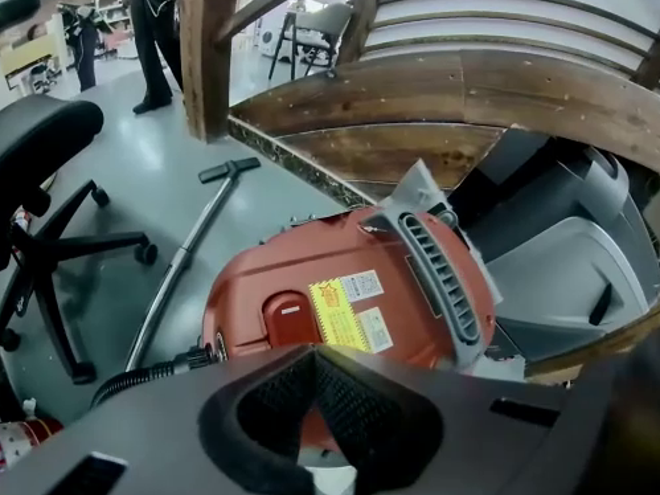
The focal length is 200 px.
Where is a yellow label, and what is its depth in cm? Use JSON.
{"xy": [337, 322], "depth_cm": 14.1}
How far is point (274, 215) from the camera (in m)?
0.74
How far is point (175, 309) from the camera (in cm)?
49.3
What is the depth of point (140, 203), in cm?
62.4
